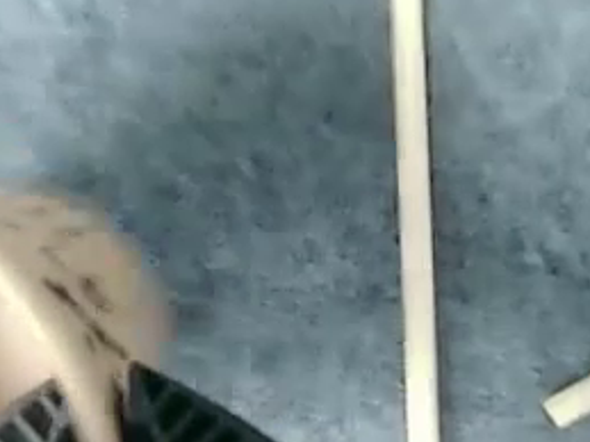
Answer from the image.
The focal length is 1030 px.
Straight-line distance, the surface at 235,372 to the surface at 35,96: 7 centimetres.
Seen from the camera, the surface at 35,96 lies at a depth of 21 centimetres.
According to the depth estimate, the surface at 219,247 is 20 centimetres from the camera.
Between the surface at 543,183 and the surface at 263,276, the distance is 6 centimetres.
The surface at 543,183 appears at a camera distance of 20 centimetres.
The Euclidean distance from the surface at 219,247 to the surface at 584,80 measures 7 centimetres.
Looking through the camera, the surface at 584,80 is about 20 centimetres away.
